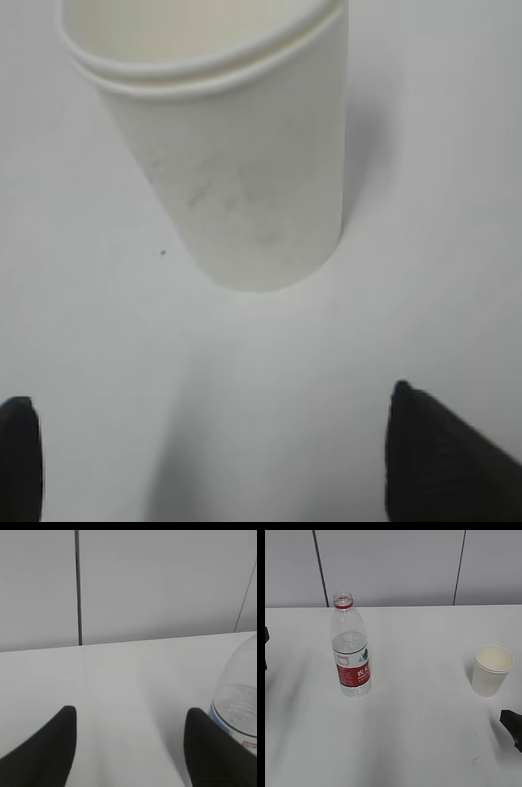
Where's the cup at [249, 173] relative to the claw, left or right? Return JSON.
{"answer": "right"}
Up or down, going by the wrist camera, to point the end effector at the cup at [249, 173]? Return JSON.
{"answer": "up"}
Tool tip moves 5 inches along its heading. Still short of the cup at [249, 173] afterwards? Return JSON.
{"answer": false}
